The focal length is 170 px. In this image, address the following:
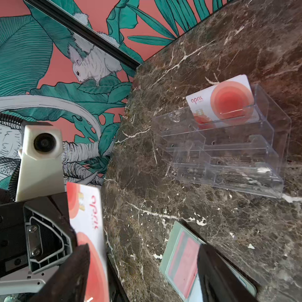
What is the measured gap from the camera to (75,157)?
2.414 feet

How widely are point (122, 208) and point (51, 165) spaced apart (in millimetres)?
402

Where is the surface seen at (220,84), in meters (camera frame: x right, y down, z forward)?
(0.085, -0.076, 0.216)

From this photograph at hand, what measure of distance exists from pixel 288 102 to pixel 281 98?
0.52 inches

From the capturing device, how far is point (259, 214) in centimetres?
24.2

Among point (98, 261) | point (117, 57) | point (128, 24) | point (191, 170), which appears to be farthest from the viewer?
point (117, 57)

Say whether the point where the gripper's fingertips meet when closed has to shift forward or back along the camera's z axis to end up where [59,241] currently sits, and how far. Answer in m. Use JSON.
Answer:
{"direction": "forward", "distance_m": 0.070}

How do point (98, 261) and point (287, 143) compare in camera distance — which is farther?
point (287, 143)

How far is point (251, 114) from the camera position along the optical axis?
0.207 meters

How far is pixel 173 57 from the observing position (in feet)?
1.805

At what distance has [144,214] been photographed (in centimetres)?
45.0

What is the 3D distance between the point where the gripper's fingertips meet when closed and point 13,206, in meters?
0.143

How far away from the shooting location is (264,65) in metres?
0.300

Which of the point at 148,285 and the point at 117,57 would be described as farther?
the point at 117,57

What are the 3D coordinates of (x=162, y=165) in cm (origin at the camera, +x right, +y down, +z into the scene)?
(2.9, 3.6, 44.7)

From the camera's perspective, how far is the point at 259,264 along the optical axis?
22.5cm

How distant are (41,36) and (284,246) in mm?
886

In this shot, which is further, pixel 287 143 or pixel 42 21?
pixel 42 21

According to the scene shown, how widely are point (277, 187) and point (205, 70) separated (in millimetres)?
291

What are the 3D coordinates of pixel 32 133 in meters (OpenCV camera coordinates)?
(-0.120, -0.016, 0.165)

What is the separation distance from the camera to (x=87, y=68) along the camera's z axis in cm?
73.5

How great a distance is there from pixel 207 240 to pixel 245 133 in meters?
0.178

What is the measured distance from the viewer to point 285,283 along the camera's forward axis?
0.660 feet

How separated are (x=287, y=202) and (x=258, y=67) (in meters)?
0.215

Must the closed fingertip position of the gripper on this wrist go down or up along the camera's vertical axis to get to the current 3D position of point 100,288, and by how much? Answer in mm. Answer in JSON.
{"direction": "down", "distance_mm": 25}

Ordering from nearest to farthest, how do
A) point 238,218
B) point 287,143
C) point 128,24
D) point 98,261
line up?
point 98,261
point 287,143
point 238,218
point 128,24

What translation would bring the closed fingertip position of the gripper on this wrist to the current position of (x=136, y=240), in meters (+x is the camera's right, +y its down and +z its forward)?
(-0.035, 0.172, 0.357)
